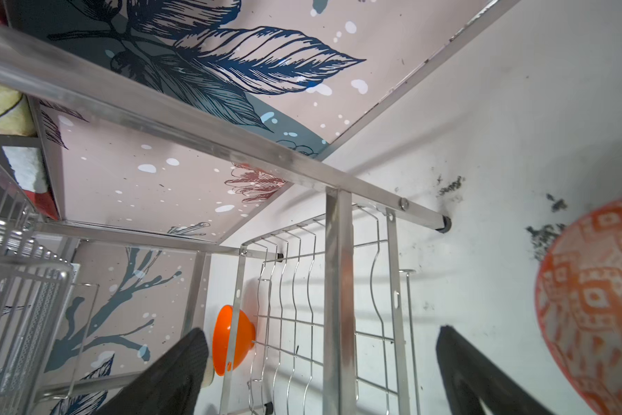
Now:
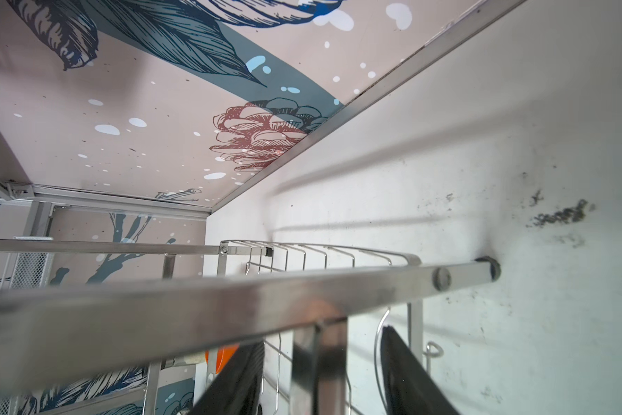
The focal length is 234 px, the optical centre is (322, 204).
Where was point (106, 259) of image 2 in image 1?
[118, 290]
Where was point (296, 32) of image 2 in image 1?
[295, 97]
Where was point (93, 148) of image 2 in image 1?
[130, 185]
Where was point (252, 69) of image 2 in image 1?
[264, 120]
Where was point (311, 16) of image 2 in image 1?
[304, 87]
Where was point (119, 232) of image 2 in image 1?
[132, 264]
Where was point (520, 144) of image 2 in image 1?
[429, 152]
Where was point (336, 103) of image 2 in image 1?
[323, 143]
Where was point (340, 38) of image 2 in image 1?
[324, 100]
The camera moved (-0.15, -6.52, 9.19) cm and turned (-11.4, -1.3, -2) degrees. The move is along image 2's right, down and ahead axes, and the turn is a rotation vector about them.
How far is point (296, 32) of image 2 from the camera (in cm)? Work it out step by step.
Match in image 1: (295, 97)
Lens distortion: small, but non-square pixels can throw off triangulation
Depth by eye: about 23.8 cm
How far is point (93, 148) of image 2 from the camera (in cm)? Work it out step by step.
Match in image 1: (130, 185)
Lens distortion: small
Without the rotation = (130, 185) rotated by (11.4, 1.3, 2) degrees = (133, 131)
Parallax in x = 133 - 93 = 40 px
Pixels from centre = 133 - 322 = -189 px
Depth = (focal length * move right - pixels from centre * move ahead) / parallax = (234 * (-0.15) - (-189) * 9.19) / 40 = (-35.1 - (-1736.91)) / 40 = 1701.81 / 40 = 42.5 cm
